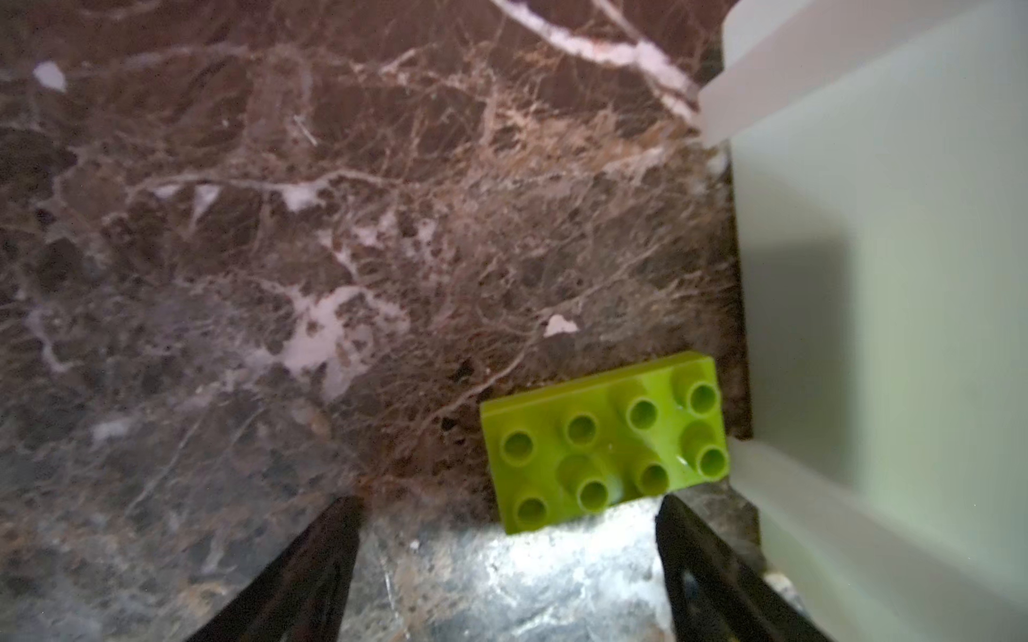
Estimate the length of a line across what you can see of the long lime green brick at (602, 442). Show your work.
Real span ≈ 6.2 cm
Edges: (491, 470), (721, 413)
Span in pixels = √((721 − 491)² + (470 − 413)²) = 237 px
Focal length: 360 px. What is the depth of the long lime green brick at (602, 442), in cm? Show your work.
Distance from the camera = focal length × real span ÷ span in pixels = 360 × 6.2 ÷ 237 = 9.4 cm
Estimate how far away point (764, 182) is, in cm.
8.9
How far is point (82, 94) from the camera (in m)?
0.087
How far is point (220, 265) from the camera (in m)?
0.092
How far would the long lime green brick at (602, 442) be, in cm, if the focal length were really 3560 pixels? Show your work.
Distance from the camera = focal length × real span ÷ span in pixels = 3560 × 6.2 ÷ 237 = 93.1 cm
